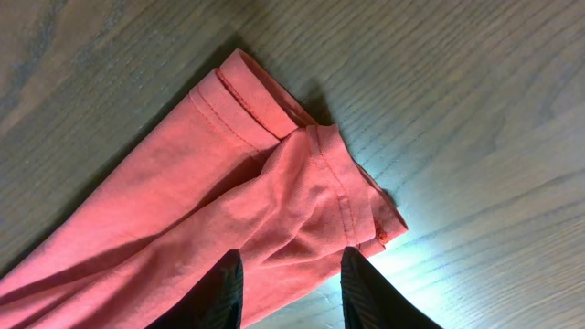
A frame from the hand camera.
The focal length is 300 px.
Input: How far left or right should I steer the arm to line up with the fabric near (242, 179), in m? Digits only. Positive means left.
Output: 0.029
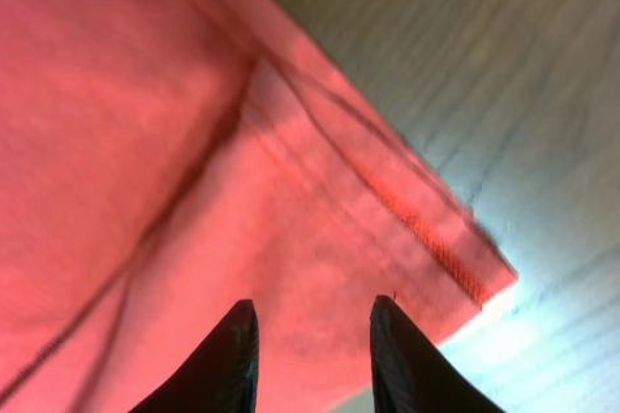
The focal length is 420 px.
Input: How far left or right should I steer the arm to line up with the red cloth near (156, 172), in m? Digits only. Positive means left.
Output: 0.059
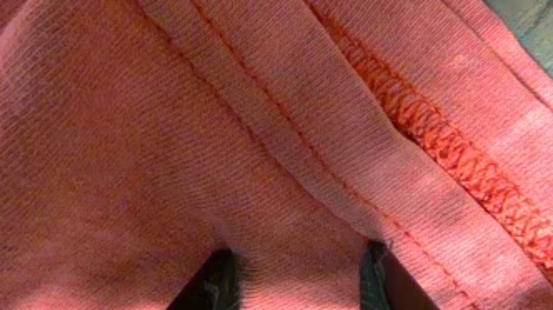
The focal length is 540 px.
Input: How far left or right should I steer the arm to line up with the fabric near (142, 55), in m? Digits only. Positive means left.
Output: 0.024
